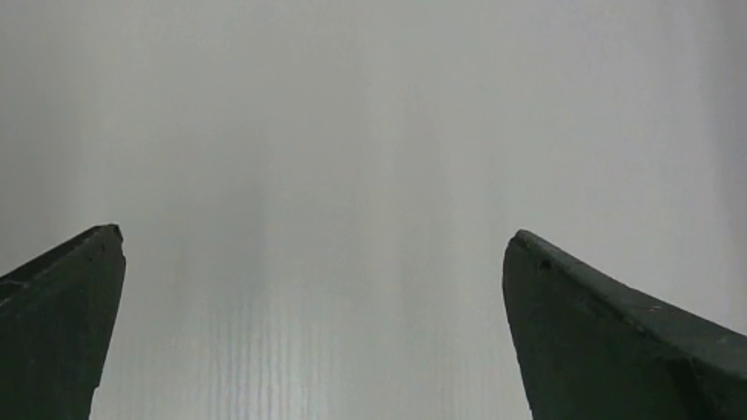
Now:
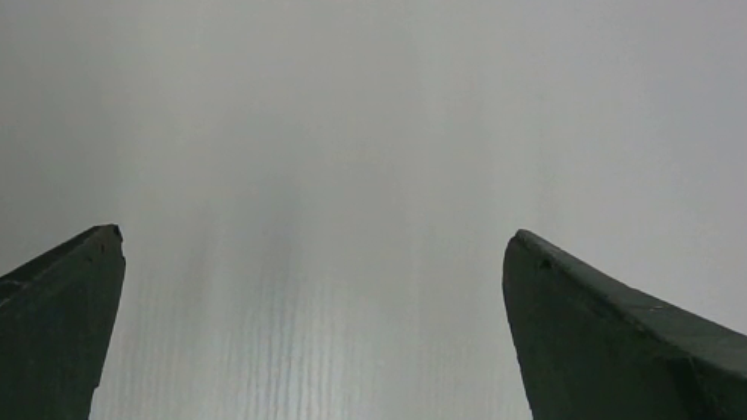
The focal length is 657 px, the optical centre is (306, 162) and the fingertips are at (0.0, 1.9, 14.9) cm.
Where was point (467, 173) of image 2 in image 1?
[417, 174]
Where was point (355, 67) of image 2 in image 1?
[303, 71]
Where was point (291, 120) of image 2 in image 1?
[242, 124]
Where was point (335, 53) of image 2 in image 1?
[283, 58]
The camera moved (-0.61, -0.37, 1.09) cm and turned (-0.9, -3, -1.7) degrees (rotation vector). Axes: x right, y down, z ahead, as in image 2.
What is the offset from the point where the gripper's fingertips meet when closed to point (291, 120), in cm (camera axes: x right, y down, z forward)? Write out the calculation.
In image 1: (242, 124)
Lens distortion: small
Corrected for the turn = (242, 124) rotated by (0.9, 3, 1.7) degrees = (278, 112)
Parallax in x = 278 - 291 = -13 px
Pixels from centre = 278 - 306 = -28 px
Depth = (focal length * move right - pixels from centre * move ahead) / parallax = (657 * (-0.61) - (-28) * 1.09) / (-13) = (-400.77 - (-30.52)) / (-13) = -370.25 / (-13) = 28.5 cm
Right of the camera = (x - centre x) * depth / focal length = (291 - 306) * 28.5 / 657 = -0.7 cm
Down from the camera = (y - centre y) * depth / focal length = (120 - 162) * 28.5 / 657 = -1.8 cm
Offset = (right, down, depth) - fingertips = (-0.7, -1.8, 28.5) - (0.0, 1.9, 14.9) = (-0.7, -3.7, 13.6) cm
Between the fingers? no
